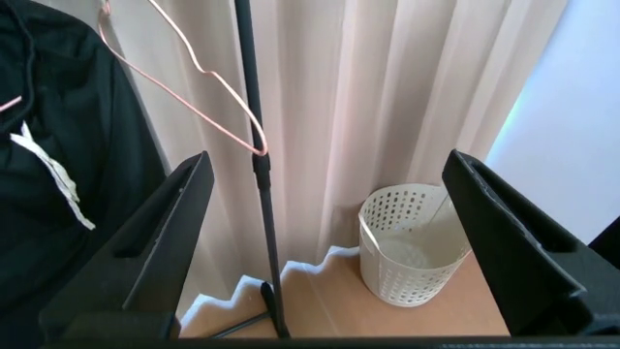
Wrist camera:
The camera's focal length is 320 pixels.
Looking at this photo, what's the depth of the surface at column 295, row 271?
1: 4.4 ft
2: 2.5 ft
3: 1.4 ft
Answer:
1
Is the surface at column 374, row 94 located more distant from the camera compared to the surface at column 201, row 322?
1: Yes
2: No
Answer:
2
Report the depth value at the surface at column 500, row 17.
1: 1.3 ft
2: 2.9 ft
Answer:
2
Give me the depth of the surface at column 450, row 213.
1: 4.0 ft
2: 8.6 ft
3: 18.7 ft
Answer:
1
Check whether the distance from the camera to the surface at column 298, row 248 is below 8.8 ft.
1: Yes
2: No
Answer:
1
